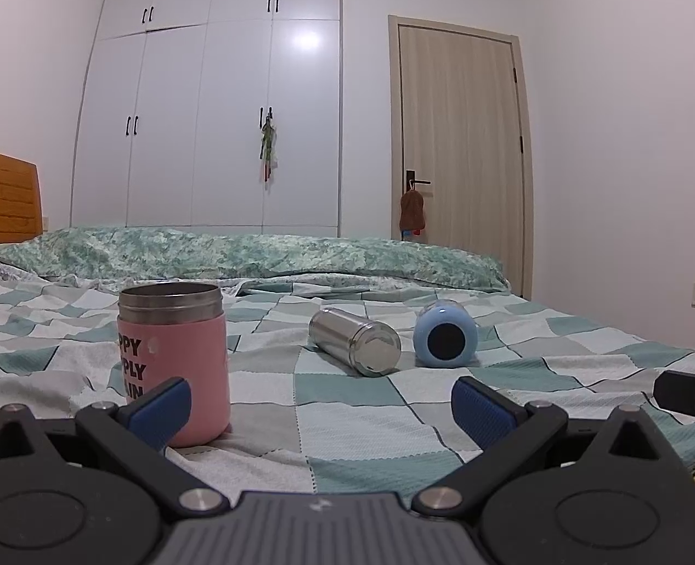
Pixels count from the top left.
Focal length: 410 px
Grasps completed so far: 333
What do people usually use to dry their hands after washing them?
A towel

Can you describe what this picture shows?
A robot gripper reaches over a checkered bed with a few drink containers on it, in a bedroom with pale walls.

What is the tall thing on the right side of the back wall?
It is a closed wooden door.

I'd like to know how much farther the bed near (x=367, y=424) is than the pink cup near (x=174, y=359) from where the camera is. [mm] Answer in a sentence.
Relative to the pink cup near (x=174, y=359), the bed near (x=367, y=424) is further back by 63 millimetres.

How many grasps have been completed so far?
333 grasps

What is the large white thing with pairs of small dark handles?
A built-in wardrobe

